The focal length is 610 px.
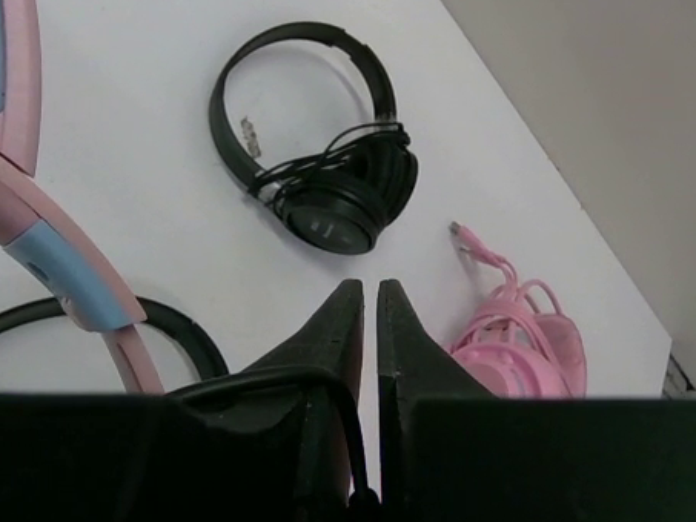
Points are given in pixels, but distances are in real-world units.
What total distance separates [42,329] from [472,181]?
0.396 m

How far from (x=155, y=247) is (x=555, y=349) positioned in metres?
0.367

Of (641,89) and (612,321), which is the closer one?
(641,89)

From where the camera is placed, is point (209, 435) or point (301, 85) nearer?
point (209, 435)

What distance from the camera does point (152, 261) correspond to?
0.376 metres

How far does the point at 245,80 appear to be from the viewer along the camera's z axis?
44.5cm

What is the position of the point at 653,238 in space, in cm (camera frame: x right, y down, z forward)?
(35.8, -2.6, 67.9)

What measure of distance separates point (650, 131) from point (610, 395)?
0.289m

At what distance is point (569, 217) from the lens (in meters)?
0.679

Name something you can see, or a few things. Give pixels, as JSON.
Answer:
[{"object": "cable", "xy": [275, 375]}]

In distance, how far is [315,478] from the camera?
0.060 meters

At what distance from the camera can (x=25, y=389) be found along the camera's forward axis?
32.2cm

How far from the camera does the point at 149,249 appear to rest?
1.237ft

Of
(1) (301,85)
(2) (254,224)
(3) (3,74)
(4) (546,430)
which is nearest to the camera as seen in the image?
(4) (546,430)

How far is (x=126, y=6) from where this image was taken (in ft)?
1.306

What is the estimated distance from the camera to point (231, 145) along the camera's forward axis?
404 millimetres

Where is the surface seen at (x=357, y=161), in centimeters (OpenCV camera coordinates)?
(0.7, -7.2, 43.6)

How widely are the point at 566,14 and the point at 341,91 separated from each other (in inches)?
9.55
